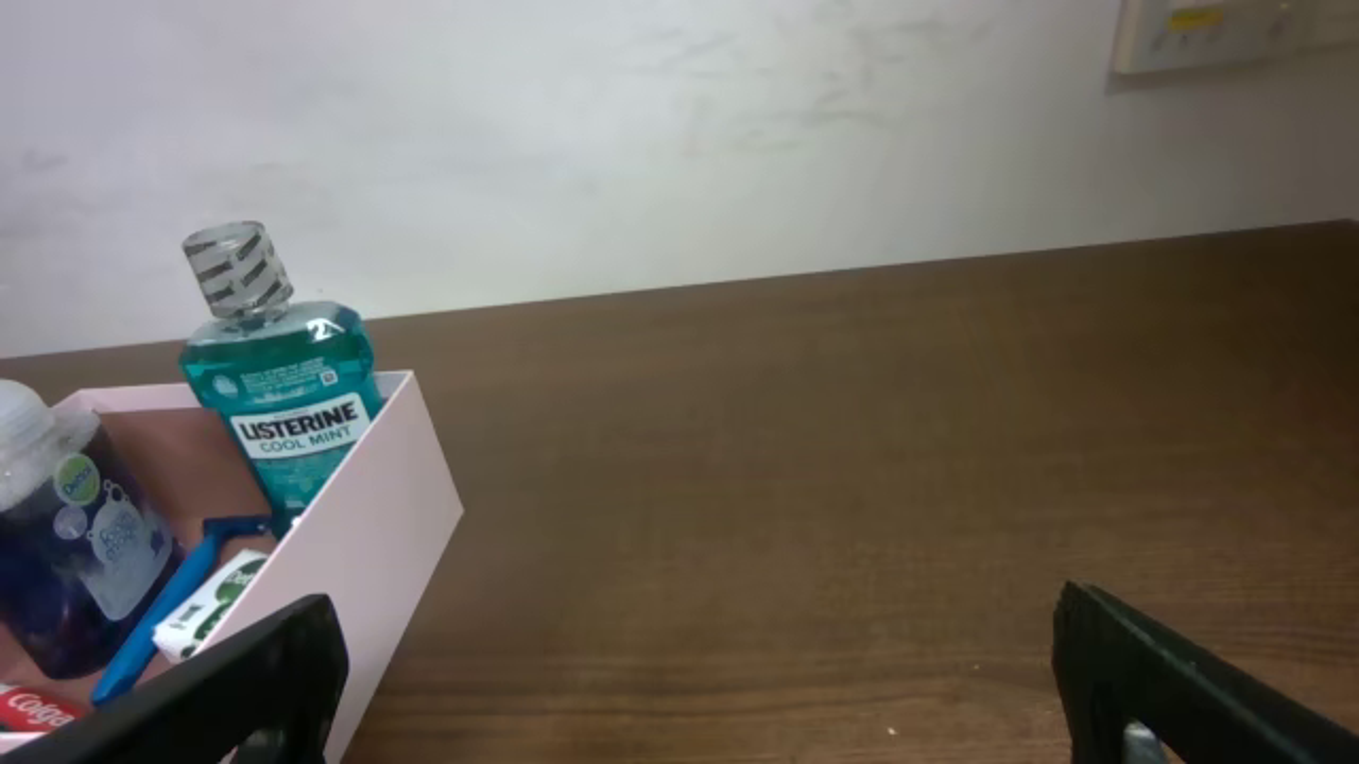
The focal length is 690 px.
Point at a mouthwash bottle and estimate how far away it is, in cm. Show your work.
Pixel: (277, 361)
Endpoints: (204, 405), (359, 317)
Apparent span = √((359 − 204)² + (405 − 317)²) = 178 px
True span ≈ 7.9 cm
Distance from the camera = focal length × true span / apparent span = 690 × 7.9 / 178 = 30.6 cm
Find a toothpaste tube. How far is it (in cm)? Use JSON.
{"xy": [35, 712], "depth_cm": 27.0}
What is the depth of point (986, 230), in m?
0.599
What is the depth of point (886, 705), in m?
0.261
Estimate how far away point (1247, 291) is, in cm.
50.0
